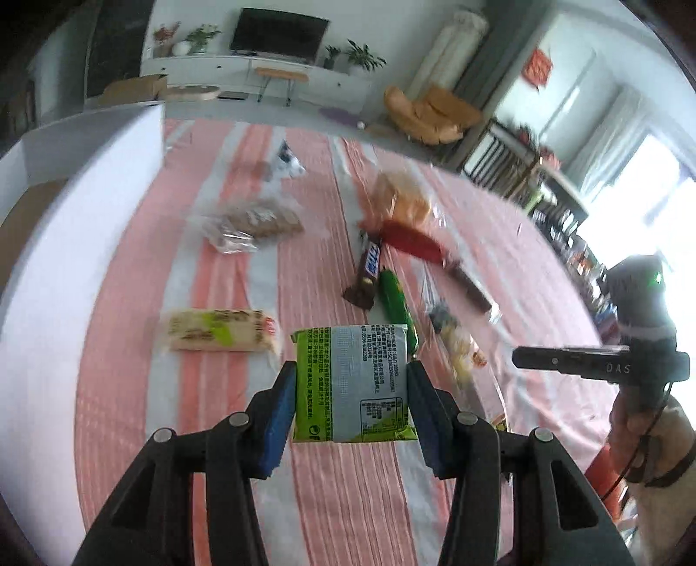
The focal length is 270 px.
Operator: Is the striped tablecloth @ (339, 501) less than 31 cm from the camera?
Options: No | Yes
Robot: Yes
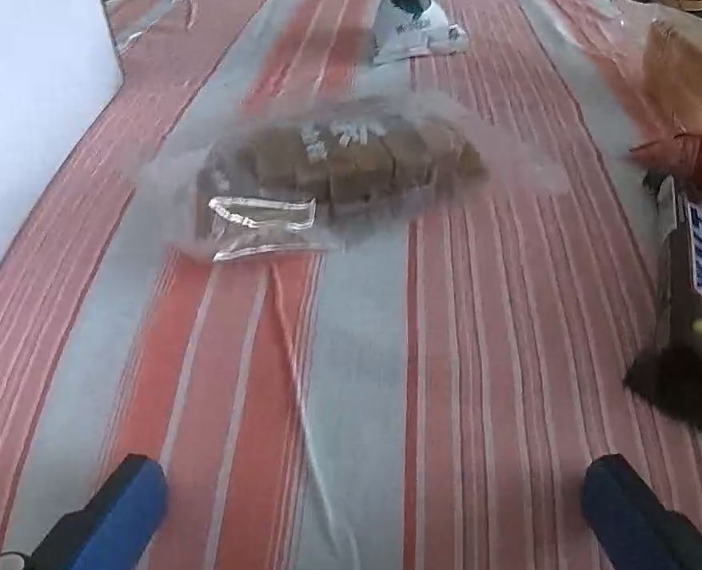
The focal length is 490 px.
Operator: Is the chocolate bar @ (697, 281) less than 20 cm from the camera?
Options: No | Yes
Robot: Yes
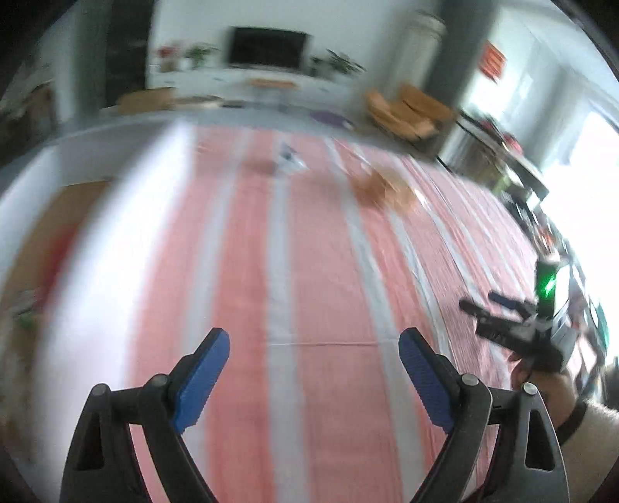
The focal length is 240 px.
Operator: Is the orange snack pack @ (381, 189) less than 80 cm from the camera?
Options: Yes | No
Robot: Yes
